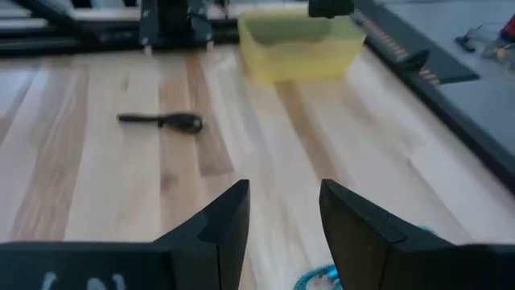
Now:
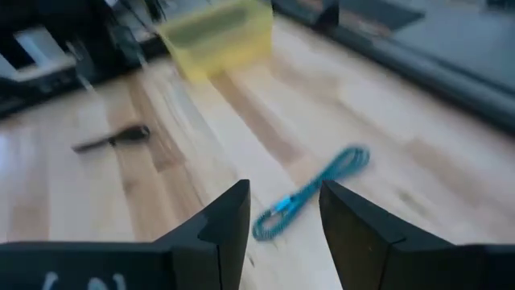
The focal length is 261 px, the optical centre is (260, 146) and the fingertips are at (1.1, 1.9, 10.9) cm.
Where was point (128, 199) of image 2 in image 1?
[163, 196]
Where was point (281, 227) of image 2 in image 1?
out of view
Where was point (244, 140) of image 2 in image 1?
[299, 168]
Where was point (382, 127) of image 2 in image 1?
[450, 208]
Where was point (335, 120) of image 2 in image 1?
[401, 180]
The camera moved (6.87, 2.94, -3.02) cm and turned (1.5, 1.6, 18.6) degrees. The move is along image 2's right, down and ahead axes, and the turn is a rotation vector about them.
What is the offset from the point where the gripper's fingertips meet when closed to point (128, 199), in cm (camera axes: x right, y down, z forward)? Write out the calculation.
Match in image 1: (163, 196)
Lens distortion: small
With the camera's turn undone = (163, 196) rotated by (-1.5, -1.6, -18.6) degrees = (177, 234)
Shift in x = 177 - 128 = 49 px
Pixels from centre = 177 - 260 = -83 px
Depth = (focal length × move right - pixels from centre × move ahead) / shift = (261 × 6.87 - (-83) × (-3.02)) / 49 = (1793.07 - 250.66) / 49 = 1542.41 / 49 = 31.5 cm
Right of the camera ≈ -16.2 cm
Down from the camera ≈ 6.5 cm
Offset = (right, down, depth) - fingertips = (-16.2, 6.5, 31.5) - (1.1, 1.9, 10.9) = (-17.3, 4.6, 20.6) cm
Is that point where the fingertips would close? no
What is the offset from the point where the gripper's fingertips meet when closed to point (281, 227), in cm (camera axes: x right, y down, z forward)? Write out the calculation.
Match in image 1: out of view, so can't triangulate
Estimated depth ≈ 25.5 cm
Right of the camera = (x - centre x) × depth / focal length = (281 - 260) × 25.5 / 261 = 2.1 cm
Down from the camera = (y - centre y) × depth / focal length = (227 - 146) × 25.5 / 261 = 7.9 cm
Offset = (right, down, depth) - fingertips = (2.1, 7.9, 25.5) - (1.1, 1.9, 10.9) = (1.0, 6.0, 14.6) cm
Is that point where the fingertips would close? no
